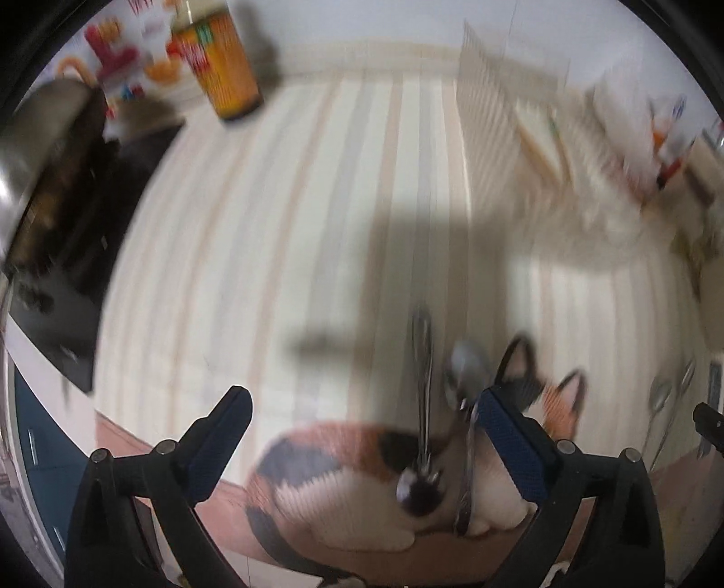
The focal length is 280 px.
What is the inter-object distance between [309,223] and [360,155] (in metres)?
0.087

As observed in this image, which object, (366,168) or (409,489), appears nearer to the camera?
(409,489)

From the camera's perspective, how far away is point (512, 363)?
0.618 feet

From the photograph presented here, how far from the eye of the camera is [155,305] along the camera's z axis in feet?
0.711

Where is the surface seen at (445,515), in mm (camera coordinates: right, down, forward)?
(63, 161, 164)

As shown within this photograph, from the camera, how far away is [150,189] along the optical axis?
25.5 cm

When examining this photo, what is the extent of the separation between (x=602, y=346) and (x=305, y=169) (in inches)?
12.82

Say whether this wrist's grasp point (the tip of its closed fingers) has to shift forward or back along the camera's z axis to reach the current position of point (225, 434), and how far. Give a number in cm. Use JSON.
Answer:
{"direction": "back", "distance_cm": 5.5}

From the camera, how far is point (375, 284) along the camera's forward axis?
0.209 m

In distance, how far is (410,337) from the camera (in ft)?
0.650

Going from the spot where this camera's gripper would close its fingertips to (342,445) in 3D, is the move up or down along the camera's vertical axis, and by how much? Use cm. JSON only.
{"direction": "down", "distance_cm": 6.5}

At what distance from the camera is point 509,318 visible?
0.197m

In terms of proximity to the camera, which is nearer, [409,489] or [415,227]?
[409,489]

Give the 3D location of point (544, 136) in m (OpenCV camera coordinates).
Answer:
(0.219, -0.207, 0.238)

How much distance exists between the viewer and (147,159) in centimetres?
27.2

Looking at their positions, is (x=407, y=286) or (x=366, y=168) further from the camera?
(x=366, y=168)

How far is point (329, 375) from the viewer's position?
0.195m

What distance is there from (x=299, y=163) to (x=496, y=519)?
0.365 meters

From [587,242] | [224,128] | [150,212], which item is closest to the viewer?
[587,242]

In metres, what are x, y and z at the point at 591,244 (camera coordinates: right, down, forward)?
(0.228, -0.063, 0.205)

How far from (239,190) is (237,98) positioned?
0.426 ft

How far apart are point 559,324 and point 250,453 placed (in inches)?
10.75

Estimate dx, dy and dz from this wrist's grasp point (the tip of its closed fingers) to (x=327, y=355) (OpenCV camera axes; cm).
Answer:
(-2.6, 0.0, 6.8)

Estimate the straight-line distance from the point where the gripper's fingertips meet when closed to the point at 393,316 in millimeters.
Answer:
80

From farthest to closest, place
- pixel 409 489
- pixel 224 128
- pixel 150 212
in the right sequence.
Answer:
pixel 224 128 > pixel 150 212 > pixel 409 489

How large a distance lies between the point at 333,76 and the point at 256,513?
0.495 meters

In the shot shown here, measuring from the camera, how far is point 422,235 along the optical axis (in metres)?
0.216
